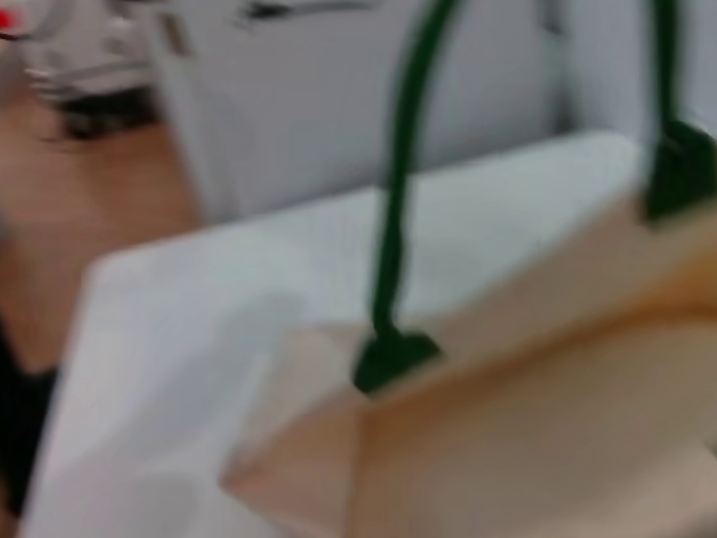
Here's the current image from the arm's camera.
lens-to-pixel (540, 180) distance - 806mm
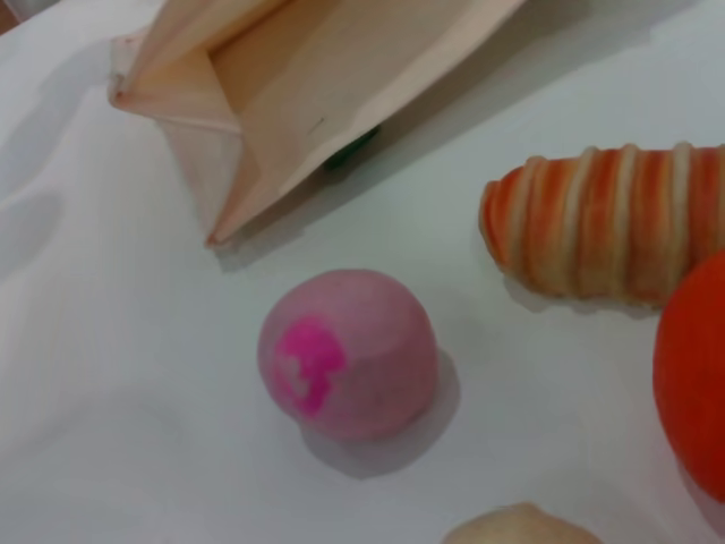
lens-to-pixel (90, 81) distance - 556mm
